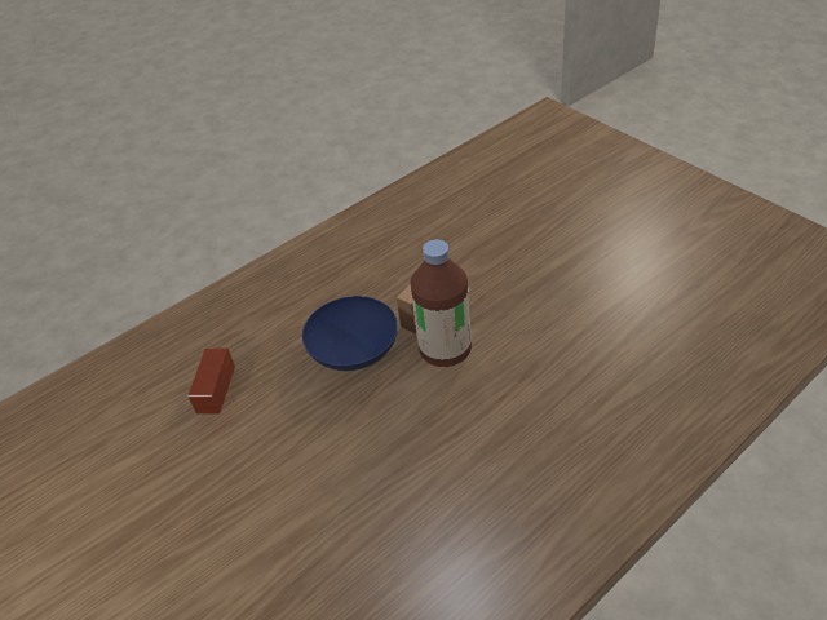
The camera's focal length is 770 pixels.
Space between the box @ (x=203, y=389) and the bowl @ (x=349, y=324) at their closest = 9.7 centimetres
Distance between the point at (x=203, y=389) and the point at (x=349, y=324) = 20.7 centimetres
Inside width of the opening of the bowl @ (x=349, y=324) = 12.1 centimetres
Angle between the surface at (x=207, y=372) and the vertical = 90°
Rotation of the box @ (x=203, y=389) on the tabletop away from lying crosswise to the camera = 85°
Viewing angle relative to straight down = 45°
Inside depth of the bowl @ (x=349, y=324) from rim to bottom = 4.1 centimetres
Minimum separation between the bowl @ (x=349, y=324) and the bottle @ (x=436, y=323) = 2.4 centimetres
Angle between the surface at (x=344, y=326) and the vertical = 51°
